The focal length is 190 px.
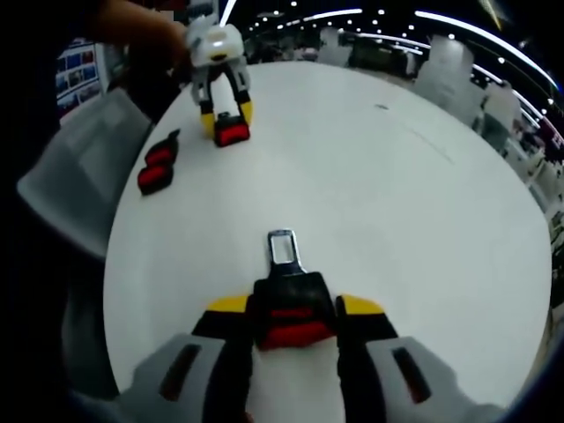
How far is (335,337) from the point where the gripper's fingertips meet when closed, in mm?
42

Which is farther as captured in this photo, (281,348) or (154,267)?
(154,267)

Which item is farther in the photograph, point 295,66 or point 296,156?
point 295,66

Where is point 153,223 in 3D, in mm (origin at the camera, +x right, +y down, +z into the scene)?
(-152, 8, 172)

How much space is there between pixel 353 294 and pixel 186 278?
138 millimetres

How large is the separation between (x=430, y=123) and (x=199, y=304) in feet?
2.167

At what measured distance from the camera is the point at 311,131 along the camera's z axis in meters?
0.288

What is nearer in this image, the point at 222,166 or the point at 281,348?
the point at 281,348

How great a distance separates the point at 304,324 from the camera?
0.098 m

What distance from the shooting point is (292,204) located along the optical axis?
0.611 feet

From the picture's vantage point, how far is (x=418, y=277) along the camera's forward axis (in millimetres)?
132

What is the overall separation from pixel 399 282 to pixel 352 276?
0.044 meters

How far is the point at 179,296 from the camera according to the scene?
12.5cm

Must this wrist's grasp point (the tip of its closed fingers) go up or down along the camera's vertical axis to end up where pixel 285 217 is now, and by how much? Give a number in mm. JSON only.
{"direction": "up", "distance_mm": 61}

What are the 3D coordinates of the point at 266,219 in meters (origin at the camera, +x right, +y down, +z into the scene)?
(-0.020, 0.003, 0.174)

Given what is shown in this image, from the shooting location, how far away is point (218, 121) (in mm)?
262

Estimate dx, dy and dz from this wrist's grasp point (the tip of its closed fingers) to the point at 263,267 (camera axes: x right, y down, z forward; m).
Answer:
(-0.023, -0.021, 0.019)

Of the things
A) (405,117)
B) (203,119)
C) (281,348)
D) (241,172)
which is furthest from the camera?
(405,117)

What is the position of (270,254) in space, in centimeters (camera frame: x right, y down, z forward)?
(-1.3, 3.0, 14.5)

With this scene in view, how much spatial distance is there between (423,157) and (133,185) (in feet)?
1.613

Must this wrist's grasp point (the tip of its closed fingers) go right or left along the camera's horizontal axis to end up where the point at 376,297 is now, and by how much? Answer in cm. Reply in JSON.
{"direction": "right", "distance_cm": 6.6}

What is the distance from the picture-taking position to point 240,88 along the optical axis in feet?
0.788

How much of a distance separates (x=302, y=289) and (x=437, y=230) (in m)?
0.172

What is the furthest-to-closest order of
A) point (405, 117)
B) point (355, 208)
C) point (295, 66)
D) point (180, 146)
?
point (295, 66)
point (405, 117)
point (180, 146)
point (355, 208)

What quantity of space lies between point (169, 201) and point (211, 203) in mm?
60

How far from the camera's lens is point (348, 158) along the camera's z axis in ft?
0.782

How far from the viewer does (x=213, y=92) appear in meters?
0.552
